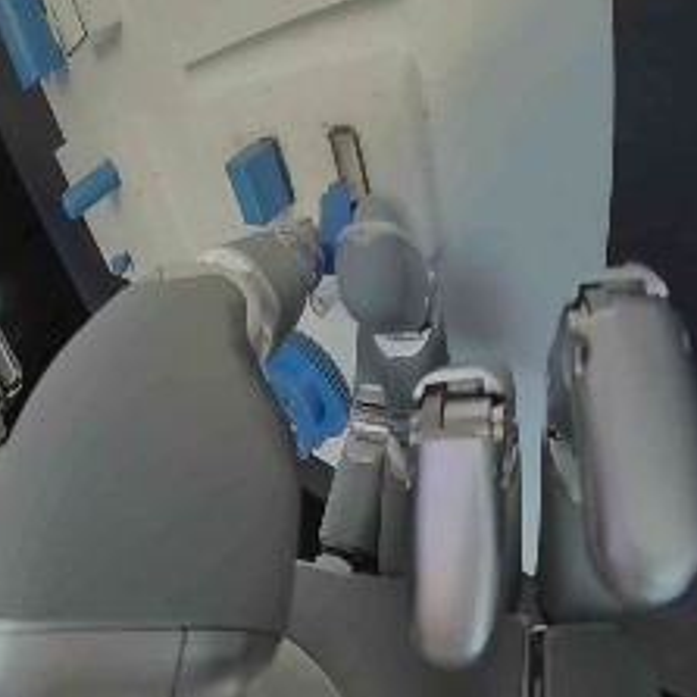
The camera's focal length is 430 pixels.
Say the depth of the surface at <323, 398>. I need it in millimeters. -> 223mm
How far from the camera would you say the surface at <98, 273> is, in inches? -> 18.0in
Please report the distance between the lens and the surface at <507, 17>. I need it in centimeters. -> 8.9cm
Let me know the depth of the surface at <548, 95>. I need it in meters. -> 0.094m
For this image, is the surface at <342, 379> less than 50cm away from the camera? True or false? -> true
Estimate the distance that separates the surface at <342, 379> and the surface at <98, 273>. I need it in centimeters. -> 39.0cm
